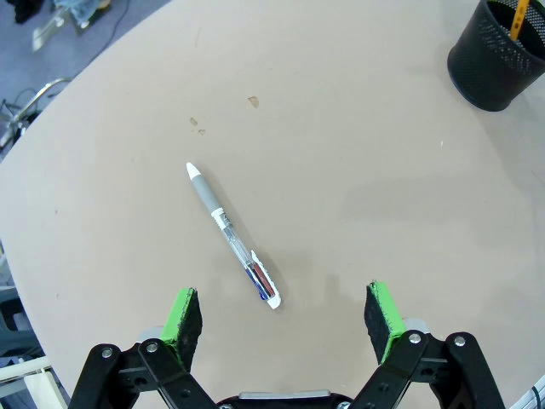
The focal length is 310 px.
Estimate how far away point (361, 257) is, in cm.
23.5
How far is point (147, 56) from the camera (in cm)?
28.8
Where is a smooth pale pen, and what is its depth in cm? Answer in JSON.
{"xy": [232, 237], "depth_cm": 24.4}
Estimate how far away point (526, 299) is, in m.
0.206
